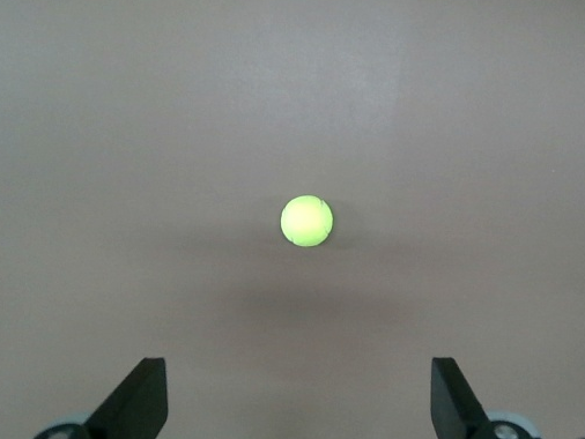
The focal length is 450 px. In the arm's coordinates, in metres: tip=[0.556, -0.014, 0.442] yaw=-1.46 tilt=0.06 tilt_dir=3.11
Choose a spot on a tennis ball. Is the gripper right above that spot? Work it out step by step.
Tennis ball: pixel (305, 216)
Spot straight below the gripper: (323, 194)
Gap right in the picture ≈ -0.021 m
Gap up in the picture ≈ -0.019 m
Picture right, in the arm's axes = (cos(yaw), sin(yaw)) = (cos(-1.46), sin(-1.46)) = (0.111, -0.994)
Picture up, in the arm's axes = (-sin(yaw), cos(yaw)) = (0.994, 0.111)
Move = gap right × picture right + gap up × picture up = -0.021 × (0.111, -0.994) + (-0.019) × (0.994, 0.111) = (-0.021, 0.019) m
Goal = tip + move = (0.556, -0.014) + (-0.021, 0.019) = (0.535, 0.005) m
Distance to move = √((-0.021)² + 0.019²) = 0.028 m
Lined up (within 0.02 m)? 0.028 ≥ 0.02, so no
